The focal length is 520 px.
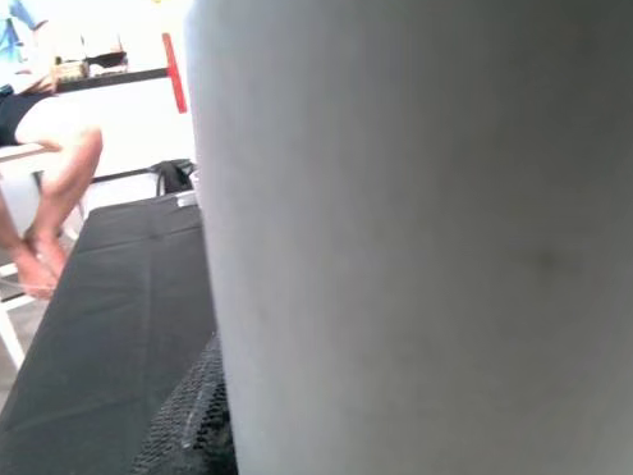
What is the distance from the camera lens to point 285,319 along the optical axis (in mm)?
61

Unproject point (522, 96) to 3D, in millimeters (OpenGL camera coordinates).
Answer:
(20, 13, -48)

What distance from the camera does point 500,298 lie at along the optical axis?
53 millimetres

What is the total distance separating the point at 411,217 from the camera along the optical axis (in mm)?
52

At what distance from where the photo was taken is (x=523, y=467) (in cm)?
6.0

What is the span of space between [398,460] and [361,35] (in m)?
0.049

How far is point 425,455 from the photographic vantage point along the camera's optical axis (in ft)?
0.200

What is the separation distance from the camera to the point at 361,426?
0.062m

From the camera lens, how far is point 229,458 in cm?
6.6

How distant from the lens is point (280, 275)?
6.0 centimetres

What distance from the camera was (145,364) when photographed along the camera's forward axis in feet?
1.364

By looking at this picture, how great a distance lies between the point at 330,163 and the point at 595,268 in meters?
0.029

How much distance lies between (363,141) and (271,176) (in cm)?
1.1

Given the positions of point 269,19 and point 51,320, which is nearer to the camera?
point 269,19

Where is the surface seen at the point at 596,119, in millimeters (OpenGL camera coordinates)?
(27, 11, -48)

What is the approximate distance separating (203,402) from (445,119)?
1.84 inches

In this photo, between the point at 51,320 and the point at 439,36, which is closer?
the point at 439,36

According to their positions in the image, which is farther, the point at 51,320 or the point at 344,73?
the point at 51,320

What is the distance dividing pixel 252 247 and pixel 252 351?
14 millimetres

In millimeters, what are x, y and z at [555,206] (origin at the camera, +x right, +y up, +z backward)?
(24, 3, -50)
